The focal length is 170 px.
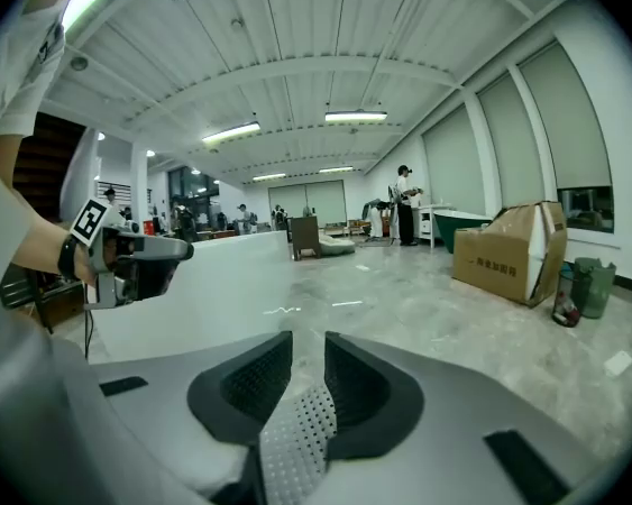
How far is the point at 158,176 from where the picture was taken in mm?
4585

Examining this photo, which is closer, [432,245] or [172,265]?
[172,265]

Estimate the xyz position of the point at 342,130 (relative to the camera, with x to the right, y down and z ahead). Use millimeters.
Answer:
(653, -2872, 3463)

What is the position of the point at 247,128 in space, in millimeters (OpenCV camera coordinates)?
(-1272, -2327, 2605)

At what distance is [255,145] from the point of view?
382.9 cm

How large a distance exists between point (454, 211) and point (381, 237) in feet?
8.149

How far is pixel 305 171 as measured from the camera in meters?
5.377

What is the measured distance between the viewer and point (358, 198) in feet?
18.648

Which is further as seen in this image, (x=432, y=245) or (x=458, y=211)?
(x=432, y=245)

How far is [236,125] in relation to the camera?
2816 millimetres

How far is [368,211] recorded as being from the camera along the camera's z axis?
15.286 feet

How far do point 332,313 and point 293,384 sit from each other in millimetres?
586

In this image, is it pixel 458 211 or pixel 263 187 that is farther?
pixel 263 187

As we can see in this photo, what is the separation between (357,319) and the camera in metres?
1.003

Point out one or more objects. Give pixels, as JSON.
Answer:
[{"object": "perforated mat", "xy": [293, 440]}]

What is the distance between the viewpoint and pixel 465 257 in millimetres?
1203

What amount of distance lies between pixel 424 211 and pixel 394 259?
5.087 ft

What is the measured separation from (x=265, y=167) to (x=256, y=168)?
0.315m
